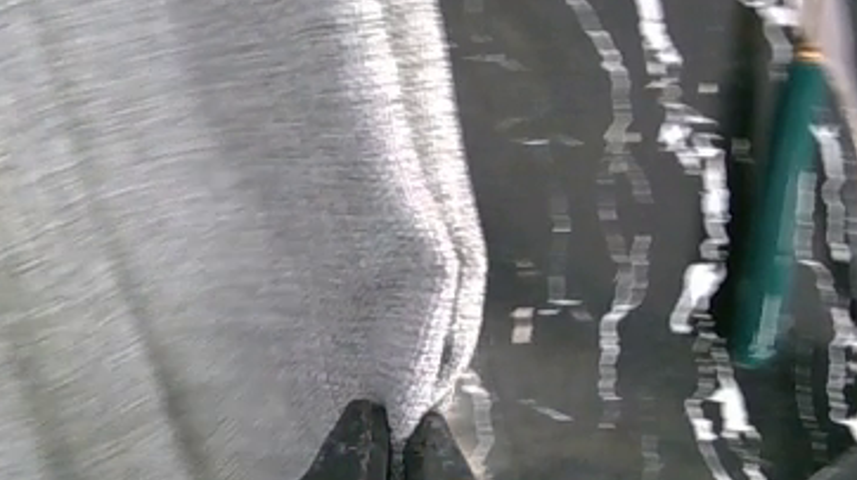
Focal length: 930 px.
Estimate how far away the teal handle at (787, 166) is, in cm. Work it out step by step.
True span ≈ 8.7 cm
Opposite edges: (749, 364), (809, 53)
Span in pixels = √((809 - 749)² + (364 - 53)²) = 317 px
Distance from the camera = focal length · true span / span in pixels = 930 · 8.7 / 317 = 25.5 cm
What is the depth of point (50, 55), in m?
0.157
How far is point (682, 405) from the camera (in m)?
0.252
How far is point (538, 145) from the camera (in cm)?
21.8
